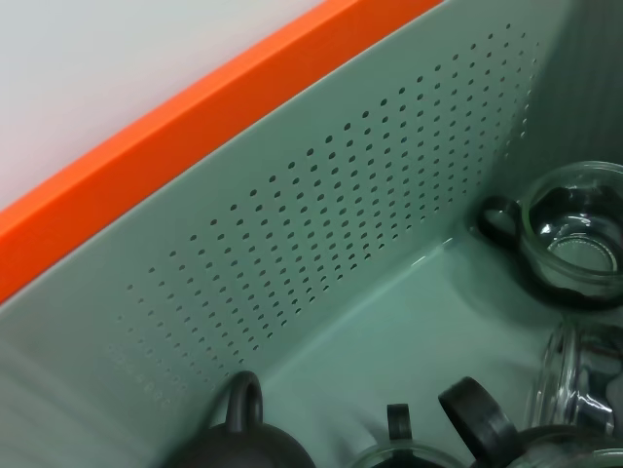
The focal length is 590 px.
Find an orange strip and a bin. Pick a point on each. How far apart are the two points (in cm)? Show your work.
Orange strip: at (176, 136), depth ≈ 19.9 cm
Bin: at (321, 253), depth ≈ 29.8 cm
Gap in the image plane ≈ 6.6 cm
Depth gap = 29.8 - 19.9 = 9.9 cm
Straight-line distance = √(gap in the image plane² + depth gap²) = √(6.6² + 9.9²) = 11.9 cm
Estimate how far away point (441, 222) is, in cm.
35.6
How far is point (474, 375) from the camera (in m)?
0.318
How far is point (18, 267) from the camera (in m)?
0.189
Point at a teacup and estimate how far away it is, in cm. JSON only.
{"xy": [569, 239], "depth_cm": 34.8}
